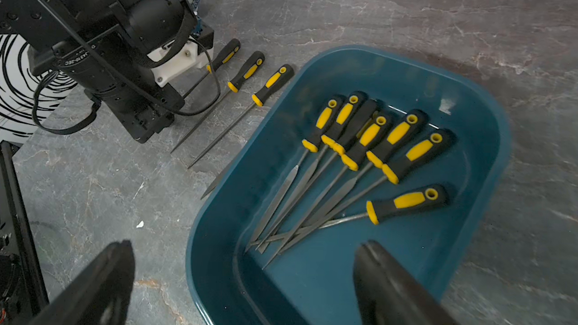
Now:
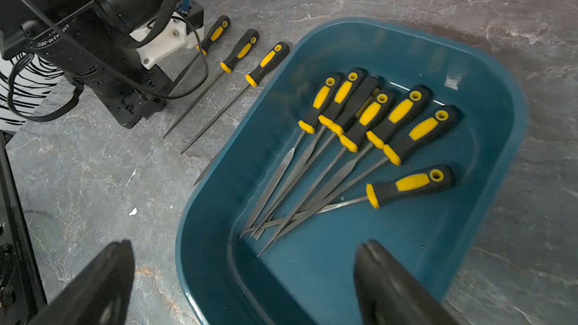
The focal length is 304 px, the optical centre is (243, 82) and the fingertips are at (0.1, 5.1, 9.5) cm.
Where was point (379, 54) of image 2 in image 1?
[378, 79]
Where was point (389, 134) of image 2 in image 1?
[388, 154]
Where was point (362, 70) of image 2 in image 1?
[362, 93]
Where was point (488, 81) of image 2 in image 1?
[478, 108]
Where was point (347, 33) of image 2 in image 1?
[348, 59]
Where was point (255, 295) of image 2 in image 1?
[259, 306]
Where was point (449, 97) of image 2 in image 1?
[443, 121]
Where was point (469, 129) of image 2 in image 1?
[462, 151]
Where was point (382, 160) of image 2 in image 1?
[381, 178]
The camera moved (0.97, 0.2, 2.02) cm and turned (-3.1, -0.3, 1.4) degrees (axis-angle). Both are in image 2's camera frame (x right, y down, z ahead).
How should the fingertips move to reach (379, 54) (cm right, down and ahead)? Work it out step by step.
Same point in image 1: (378, 79)
Lens distortion: small
Corrected for the turn = (378, 79) rotated by (3.1, 0.3, -1.4) degrees = (380, 59)
Parallax in y = 59 − 54 = 5 px, too small to triangulate
Estimated depth ≈ 26.9 cm
Right of the camera = (x − centre x) × depth / focal length = (379 − 243) × 26.9 / 304 = 12.0 cm
Down from the camera = (y − centre y) × depth / focal length = (54 − 82) × 26.9 / 304 = -2.5 cm
From the fingertips = (right, down, depth) − fingertips = (12.0, -2.5, 26.9) − (0.1, 5.1, 9.5) = (11.9, -7.6, 17.4) cm
Would closing now pinch that exact spot? no
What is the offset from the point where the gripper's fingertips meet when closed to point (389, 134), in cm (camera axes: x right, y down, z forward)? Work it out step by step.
Same point in image 1: (388, 154)
Lens distortion: small
Corrected for the turn = (388, 154) rotated by (3.1, 0.3, -1.4) degrees = (390, 133)
Parallax in x = 390 − 389 = 1 px, too small to triangulate
Estimated depth ≈ 25.4 cm
Right of the camera ≈ 12.3 cm
Down from the camera ≈ 4.0 cm
From the fingertips = (right, down, depth) − fingertips = (12.3, 4.0, 25.4) − (0.1, 5.1, 9.5) = (12.2, -1.1, 15.9) cm
Would closing now pinch that exact spot? no
